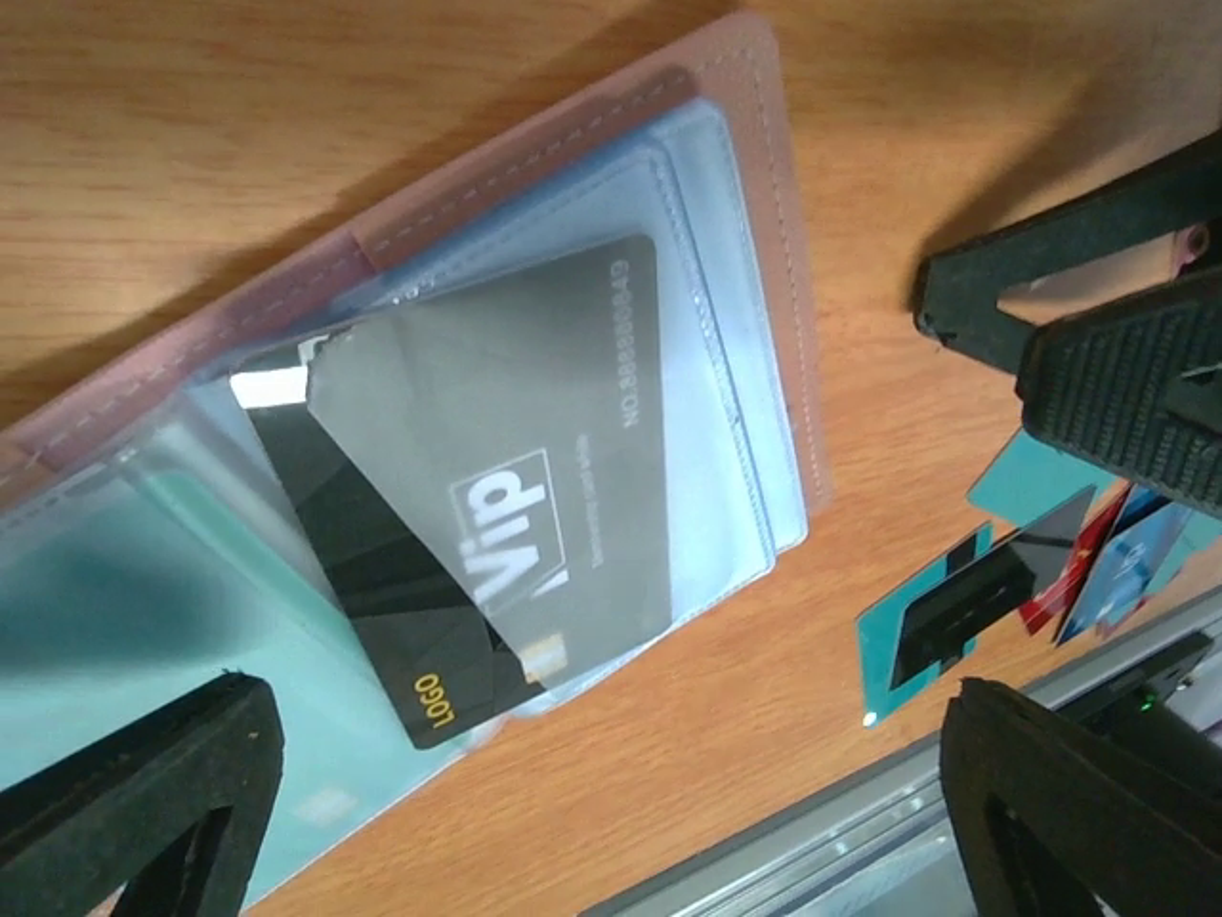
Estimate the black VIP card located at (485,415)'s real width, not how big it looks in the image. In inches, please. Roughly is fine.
Best guess: 2 inches.

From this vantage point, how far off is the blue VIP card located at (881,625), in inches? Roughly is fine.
It's about 9 inches away.

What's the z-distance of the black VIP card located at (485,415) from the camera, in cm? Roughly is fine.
10 centimetres or so.

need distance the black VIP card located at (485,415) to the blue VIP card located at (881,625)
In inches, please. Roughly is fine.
Best guess: 7 inches.

